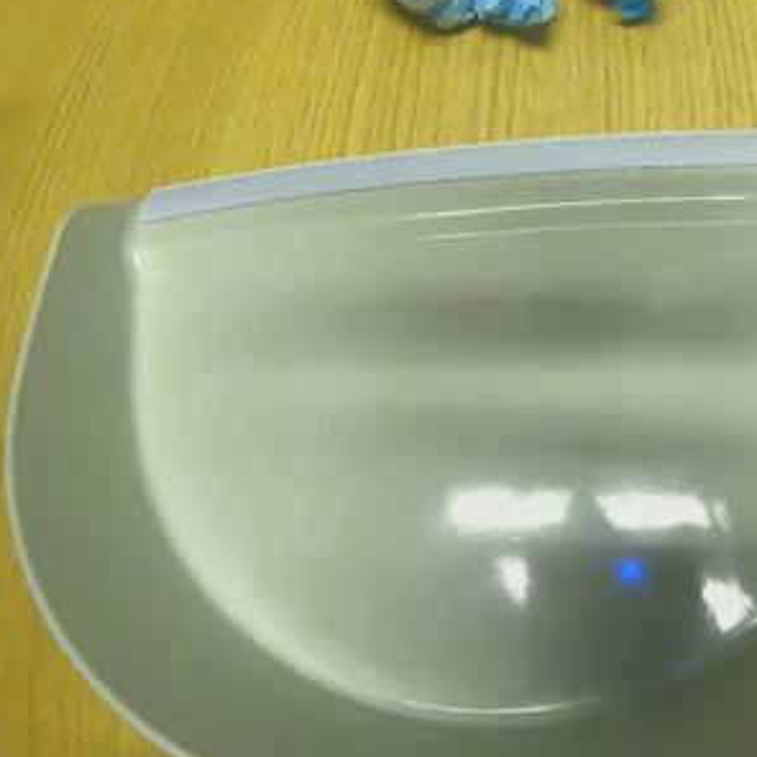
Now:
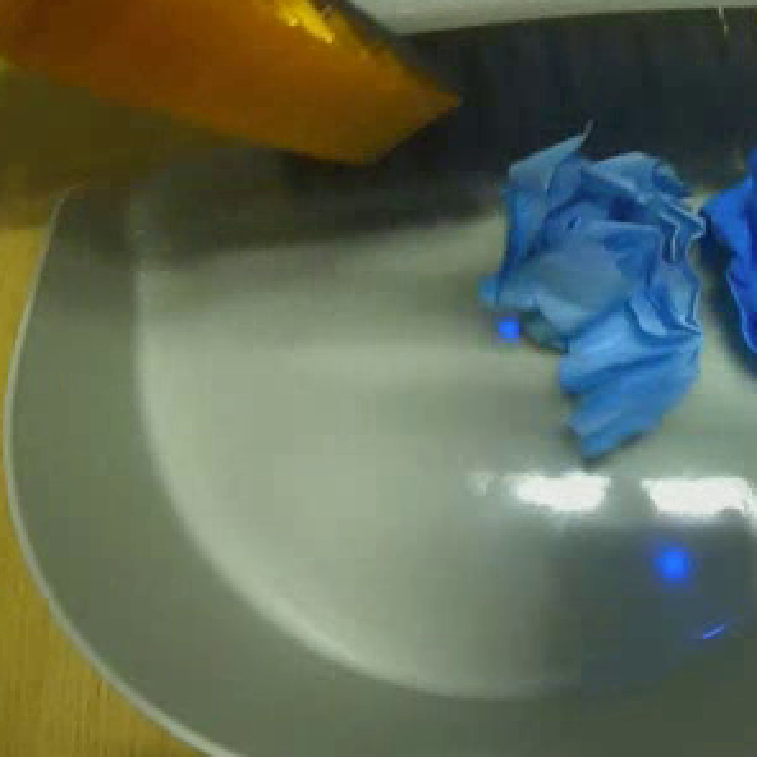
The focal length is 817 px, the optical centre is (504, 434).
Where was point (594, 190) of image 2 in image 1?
moved
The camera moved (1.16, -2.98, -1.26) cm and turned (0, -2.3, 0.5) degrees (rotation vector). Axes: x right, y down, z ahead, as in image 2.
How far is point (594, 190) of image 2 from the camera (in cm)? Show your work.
Same point in image 1: it moved, so can't triangulate
Depth ≈ 16.0 cm
